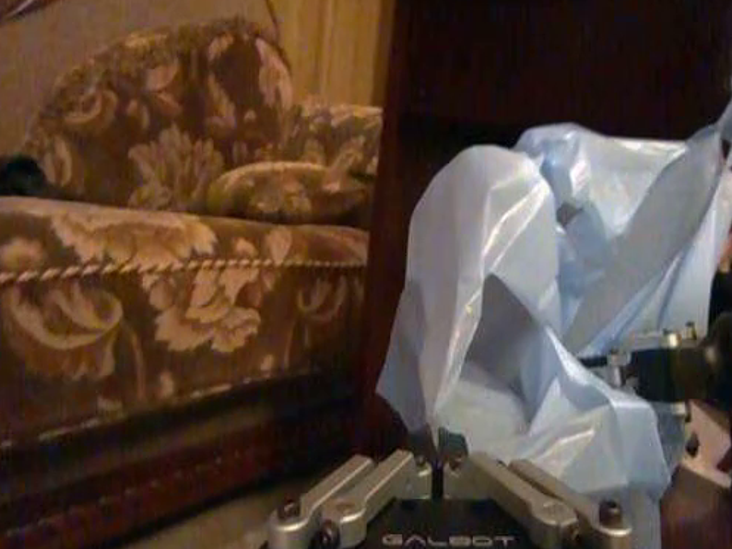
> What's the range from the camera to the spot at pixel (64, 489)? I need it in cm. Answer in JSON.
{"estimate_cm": 78.3}
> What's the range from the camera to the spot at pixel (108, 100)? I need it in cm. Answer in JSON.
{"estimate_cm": 128.0}
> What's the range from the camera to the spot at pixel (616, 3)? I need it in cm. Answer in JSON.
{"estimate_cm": 44.7}
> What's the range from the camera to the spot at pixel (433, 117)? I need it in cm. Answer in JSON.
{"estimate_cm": 60.5}
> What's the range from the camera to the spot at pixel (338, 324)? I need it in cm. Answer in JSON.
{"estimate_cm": 103.6}
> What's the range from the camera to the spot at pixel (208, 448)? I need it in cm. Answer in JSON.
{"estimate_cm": 94.9}
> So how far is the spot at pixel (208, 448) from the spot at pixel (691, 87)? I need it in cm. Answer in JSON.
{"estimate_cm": 88.9}
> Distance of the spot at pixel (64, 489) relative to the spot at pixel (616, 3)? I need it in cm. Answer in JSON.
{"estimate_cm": 90.8}
